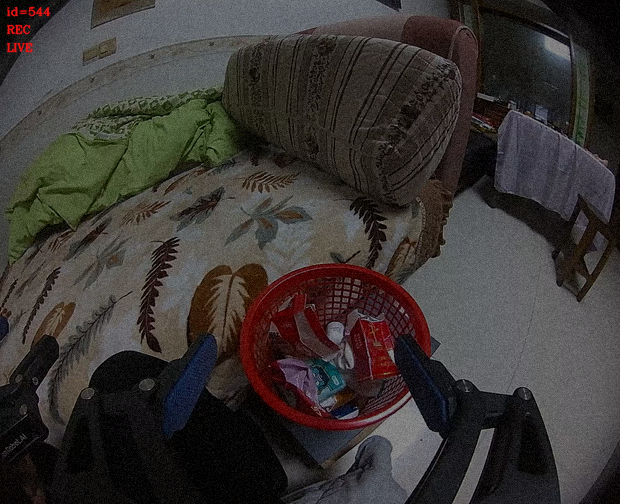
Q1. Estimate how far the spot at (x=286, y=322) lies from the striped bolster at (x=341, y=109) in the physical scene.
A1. 0.407 meters

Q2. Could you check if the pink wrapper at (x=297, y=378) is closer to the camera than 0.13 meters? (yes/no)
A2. no

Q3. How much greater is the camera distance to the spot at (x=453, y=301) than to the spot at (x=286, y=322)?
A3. 0.525 meters

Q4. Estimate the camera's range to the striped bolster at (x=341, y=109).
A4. 0.392 meters

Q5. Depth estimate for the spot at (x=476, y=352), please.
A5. 0.631 meters

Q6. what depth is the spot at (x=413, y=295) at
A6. 0.823 meters

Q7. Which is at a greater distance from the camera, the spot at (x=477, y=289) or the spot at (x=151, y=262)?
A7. the spot at (x=477, y=289)

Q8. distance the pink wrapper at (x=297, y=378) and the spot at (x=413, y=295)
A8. 0.717 meters

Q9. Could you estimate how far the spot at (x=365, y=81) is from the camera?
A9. 0.325 meters

